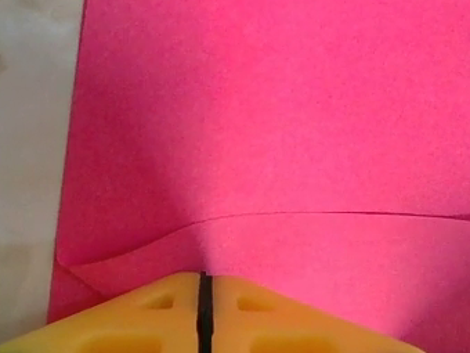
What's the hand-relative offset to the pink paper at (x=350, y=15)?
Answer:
2.3 centimeters to the right; 4.6 centimeters up; 1.6 centimeters forward
